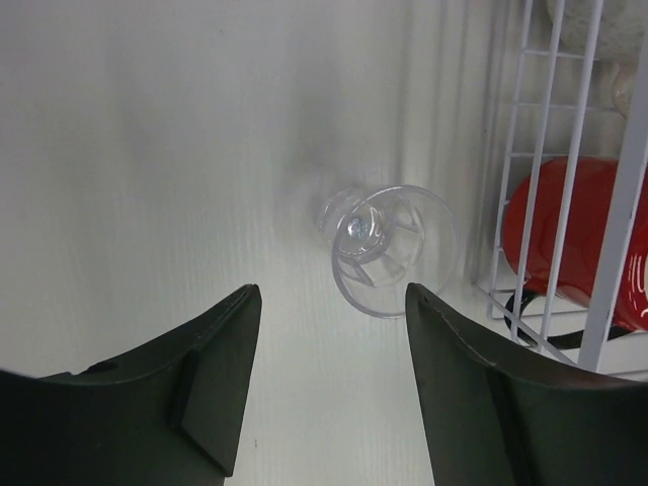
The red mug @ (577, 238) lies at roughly 8 inches from the camera.
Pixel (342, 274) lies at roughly 10 inches from the camera.
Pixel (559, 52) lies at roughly 10 inches from the camera.
